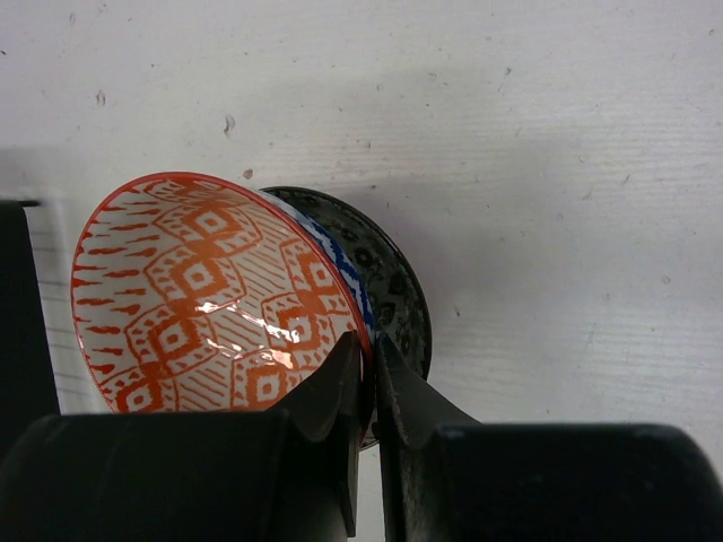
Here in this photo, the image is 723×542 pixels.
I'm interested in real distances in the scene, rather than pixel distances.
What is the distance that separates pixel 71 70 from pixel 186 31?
0.087 meters

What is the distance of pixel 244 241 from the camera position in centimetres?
17.8

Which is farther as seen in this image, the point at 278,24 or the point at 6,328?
the point at 6,328

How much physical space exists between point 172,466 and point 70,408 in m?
0.369

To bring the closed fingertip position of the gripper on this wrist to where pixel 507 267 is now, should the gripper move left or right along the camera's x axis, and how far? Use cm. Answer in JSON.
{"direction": "right", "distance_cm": 6.5}

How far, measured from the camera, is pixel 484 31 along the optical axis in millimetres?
189

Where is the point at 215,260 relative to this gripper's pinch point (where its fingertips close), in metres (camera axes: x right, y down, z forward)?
(-0.062, -0.025, 0.032)

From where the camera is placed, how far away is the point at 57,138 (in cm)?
27.7

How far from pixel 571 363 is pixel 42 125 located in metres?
0.339

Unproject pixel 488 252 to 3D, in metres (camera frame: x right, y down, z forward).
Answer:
(0.055, -0.012, 0.207)

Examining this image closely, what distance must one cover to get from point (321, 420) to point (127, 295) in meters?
0.127

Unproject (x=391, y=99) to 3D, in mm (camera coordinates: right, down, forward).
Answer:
(10, -83, 207)

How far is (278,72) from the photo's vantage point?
222 millimetres

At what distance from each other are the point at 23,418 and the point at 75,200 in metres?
0.144

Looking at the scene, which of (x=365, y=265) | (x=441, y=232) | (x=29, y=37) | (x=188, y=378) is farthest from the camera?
(x=29, y=37)

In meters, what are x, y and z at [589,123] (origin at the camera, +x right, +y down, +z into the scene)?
(0.091, -0.064, 0.184)

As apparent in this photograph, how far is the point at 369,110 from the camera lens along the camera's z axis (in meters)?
0.212

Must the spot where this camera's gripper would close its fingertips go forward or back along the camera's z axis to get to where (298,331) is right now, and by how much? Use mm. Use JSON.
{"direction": "forward", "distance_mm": 35}

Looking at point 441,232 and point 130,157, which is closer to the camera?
point 441,232

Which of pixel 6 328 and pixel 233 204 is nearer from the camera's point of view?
pixel 233 204

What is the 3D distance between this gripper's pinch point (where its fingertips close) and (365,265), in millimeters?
24

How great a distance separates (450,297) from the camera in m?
0.217

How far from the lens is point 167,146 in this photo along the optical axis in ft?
0.826

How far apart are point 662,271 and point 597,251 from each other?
27 millimetres

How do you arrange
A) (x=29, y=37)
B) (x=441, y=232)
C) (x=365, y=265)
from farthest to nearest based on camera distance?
(x=29, y=37) > (x=441, y=232) > (x=365, y=265)

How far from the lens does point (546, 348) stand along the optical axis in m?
0.208

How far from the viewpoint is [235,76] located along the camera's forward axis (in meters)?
0.230
